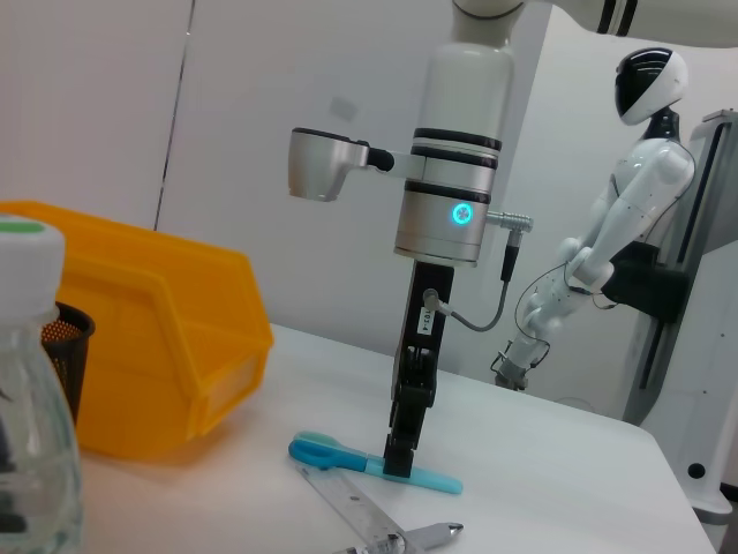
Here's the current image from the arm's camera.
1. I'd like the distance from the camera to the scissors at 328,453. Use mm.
489 millimetres
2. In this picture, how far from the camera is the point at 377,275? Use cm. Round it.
81 centimetres
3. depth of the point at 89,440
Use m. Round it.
0.43 metres
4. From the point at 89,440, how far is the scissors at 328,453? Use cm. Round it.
16 centimetres
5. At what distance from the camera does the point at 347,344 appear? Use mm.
826 millimetres
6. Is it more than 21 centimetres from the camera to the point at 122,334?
yes
